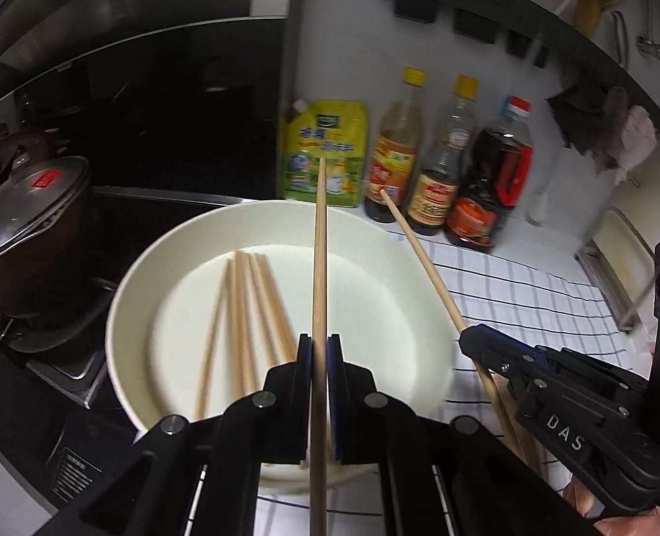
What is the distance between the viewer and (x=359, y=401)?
77 millimetres

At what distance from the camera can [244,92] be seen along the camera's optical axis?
1.112ft

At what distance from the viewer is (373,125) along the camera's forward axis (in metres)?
0.427

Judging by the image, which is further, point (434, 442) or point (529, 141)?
point (529, 141)

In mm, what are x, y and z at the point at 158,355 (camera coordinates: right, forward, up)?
(-158, 229, -81)

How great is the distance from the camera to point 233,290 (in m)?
0.292

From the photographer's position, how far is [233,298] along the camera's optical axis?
28.6cm

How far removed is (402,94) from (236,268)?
12.47 inches

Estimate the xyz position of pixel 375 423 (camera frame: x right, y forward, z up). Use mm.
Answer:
(13, 70, -42)

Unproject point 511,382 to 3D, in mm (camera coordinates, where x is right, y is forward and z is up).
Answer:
(92, 119, -57)

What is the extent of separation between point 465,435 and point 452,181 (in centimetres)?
40.8

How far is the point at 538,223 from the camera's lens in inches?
19.37

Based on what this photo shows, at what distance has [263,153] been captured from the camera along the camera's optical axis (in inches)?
15.81

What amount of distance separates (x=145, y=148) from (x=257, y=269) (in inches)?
13.03

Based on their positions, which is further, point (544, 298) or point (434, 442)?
point (544, 298)

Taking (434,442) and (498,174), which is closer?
(434,442)

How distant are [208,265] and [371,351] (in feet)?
0.665

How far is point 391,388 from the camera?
244 mm

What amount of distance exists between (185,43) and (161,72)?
6.3cm

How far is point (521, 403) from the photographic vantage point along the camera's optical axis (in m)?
0.094

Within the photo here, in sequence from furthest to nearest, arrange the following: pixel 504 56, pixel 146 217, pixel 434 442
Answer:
1. pixel 146 217
2. pixel 504 56
3. pixel 434 442

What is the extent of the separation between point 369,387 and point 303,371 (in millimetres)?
22

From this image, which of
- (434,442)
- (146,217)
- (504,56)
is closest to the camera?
(434,442)
